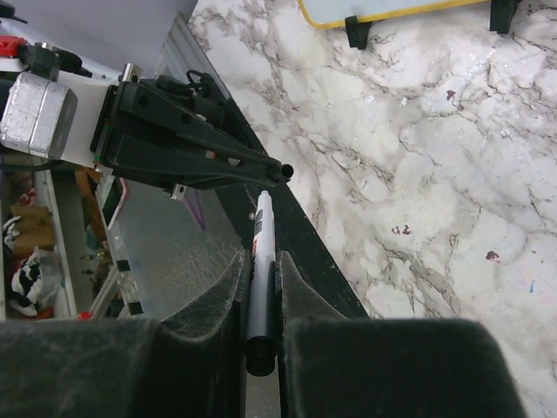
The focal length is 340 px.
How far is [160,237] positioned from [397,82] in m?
0.55

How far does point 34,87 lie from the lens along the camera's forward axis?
179 millimetres

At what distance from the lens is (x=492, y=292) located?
0.29m

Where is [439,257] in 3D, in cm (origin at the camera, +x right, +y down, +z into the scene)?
(15.0, 4.3, 32.2)

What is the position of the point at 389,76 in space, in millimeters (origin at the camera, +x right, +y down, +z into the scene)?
(116, -144, 362)

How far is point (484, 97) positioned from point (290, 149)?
9.26 inches

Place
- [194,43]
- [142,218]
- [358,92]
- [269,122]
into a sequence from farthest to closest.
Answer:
[142,218]
[194,43]
[269,122]
[358,92]

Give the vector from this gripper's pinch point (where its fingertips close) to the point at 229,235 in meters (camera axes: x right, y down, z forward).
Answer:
(-0.077, 0.019, 0.398)

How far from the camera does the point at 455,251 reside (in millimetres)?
312

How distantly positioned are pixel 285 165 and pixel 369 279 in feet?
0.61

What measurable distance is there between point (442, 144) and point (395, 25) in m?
0.14

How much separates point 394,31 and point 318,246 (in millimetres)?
255

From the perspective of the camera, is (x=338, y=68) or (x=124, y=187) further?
(x=124, y=187)

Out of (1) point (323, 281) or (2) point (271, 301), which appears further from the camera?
(1) point (323, 281)

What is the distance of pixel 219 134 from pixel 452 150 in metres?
0.21

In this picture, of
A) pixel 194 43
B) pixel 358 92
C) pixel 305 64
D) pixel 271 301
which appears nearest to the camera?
pixel 271 301

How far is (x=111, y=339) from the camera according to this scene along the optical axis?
0.108 feet

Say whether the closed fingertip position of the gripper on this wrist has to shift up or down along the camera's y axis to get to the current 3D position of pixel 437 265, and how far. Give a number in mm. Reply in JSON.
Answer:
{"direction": "down", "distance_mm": 32}

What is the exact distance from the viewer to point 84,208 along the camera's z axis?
243.4 cm

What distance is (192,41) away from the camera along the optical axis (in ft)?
2.12

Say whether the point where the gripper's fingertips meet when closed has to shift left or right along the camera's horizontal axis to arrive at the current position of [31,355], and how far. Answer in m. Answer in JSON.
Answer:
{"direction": "left", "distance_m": 0.018}

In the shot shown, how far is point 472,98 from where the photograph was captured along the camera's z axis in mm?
305

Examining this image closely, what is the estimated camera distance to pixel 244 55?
0.54 metres

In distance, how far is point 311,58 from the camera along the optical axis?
0.44 metres

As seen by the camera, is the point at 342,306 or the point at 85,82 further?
the point at 342,306

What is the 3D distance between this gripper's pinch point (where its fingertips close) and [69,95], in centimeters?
15.1

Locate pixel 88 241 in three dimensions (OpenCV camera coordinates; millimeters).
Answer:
(-1287, 201, 2258)
